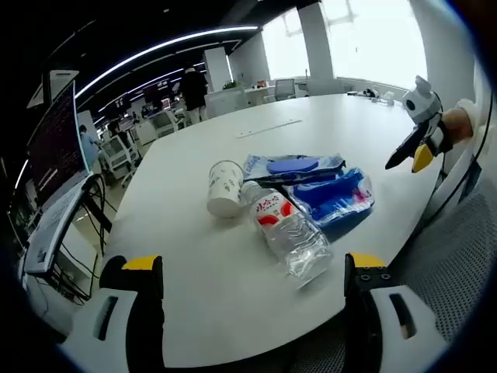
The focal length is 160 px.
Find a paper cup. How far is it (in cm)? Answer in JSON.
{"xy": [224, 187], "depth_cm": 24.9}
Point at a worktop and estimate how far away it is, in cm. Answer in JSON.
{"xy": [234, 303], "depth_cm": 15.6}
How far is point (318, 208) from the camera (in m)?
0.213
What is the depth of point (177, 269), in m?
0.203
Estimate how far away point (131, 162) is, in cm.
241.0
